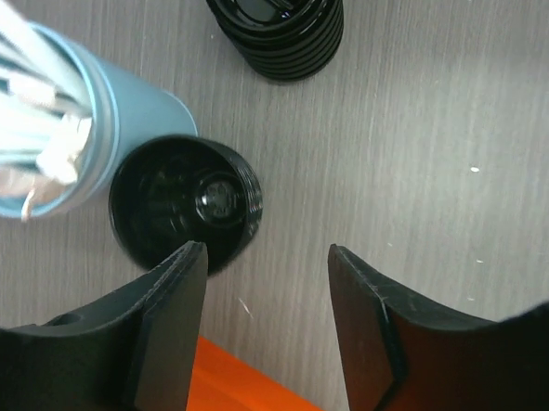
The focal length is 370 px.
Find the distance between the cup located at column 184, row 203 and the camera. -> 28.2 cm
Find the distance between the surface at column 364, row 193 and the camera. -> 32.6 cm
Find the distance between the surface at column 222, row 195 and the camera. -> 30.5 cm
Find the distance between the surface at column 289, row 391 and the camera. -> 34.8 cm
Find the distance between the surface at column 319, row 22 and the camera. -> 23.9 cm
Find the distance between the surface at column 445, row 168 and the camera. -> 31.5 cm
